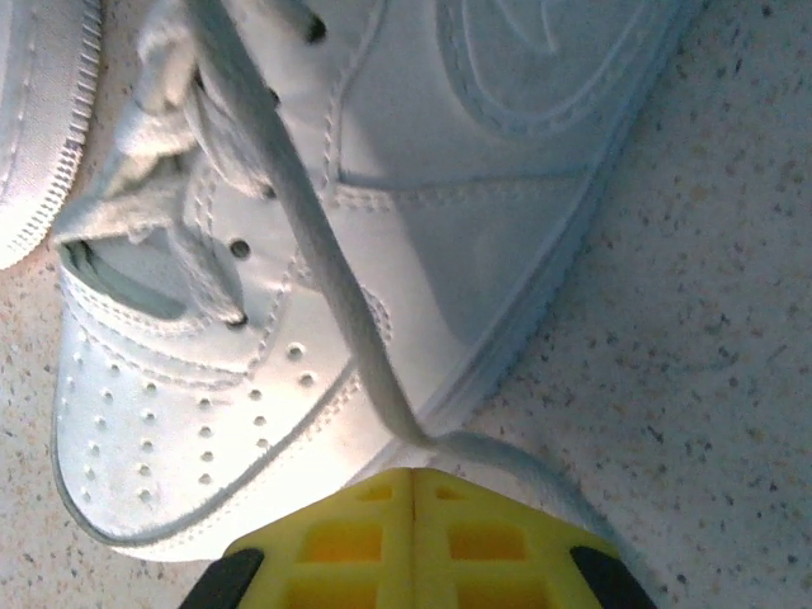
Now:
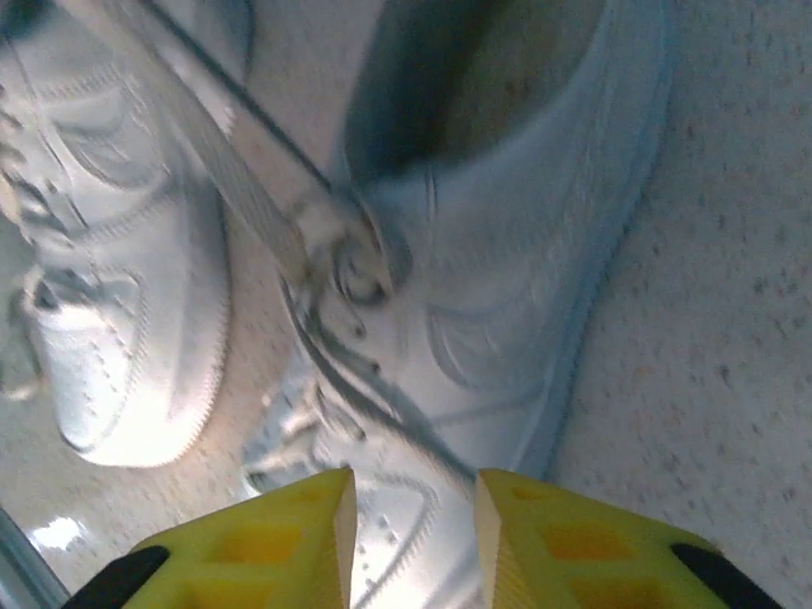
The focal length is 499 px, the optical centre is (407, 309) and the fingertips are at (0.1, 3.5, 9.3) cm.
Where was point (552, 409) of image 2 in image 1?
[578, 224]
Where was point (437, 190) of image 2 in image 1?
out of view
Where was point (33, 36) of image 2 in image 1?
out of view
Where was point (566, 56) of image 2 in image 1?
out of view
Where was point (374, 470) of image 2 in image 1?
[289, 257]
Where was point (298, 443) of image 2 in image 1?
[154, 190]
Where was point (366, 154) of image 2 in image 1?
out of view
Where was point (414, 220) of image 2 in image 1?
out of view
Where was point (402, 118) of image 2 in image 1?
out of view
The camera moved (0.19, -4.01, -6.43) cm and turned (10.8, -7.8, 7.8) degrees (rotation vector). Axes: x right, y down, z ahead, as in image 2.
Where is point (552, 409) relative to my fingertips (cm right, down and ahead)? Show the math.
In image 1: (578, 224)
Lens distortion: small
With the camera's turn undone = (578, 224) rotated by (-10.8, 7.8, -7.8) degrees = (646, 289)
Shift in y = 289 - 409 = -120 px
Pixels from centre = 289 - 309 = -20 px
Depth = (focal length * move down - pixels from centre * move ahead) / shift = (499 * (-4.01) - (-20) * (-6.43)) / (-120) = (-2000.99 - 128.6) / (-120) = -2129.59 / (-120) = 17.7 cm
Right of the camera = (x - centre x) * depth / focal length = (552 - 407) * 17.7 / 499 = 5.1 cm
Down from the camera = (y - centre y) * depth / focal length = (409 - 309) * 17.7 / 499 = 3.5 cm
Offset = (right, down, depth) - fingertips = (5.1, 3.5, 17.7) - (0.1, 3.5, 9.3) = (5.0, 0.0, 8.4) cm
Between the fingers? no
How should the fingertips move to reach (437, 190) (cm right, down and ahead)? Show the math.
In image 1: out of view, so can't triangulate
Estimated depth: about 11.4 cm
Right of the camera = (x - centre x) * depth / focal length = (437 - 407) * 11.4 / 499 = 0.7 cm
Down from the camera = (y - centre y) * depth / focal length = (190 - 309) * 11.4 / 499 = -2.7 cm
Offset = (right, down, depth) - fingertips = (0.7, -2.7, 11.4) - (0.1, 3.5, 9.3) = (0.6, -6.2, 2.1) cm
Between the fingers? no
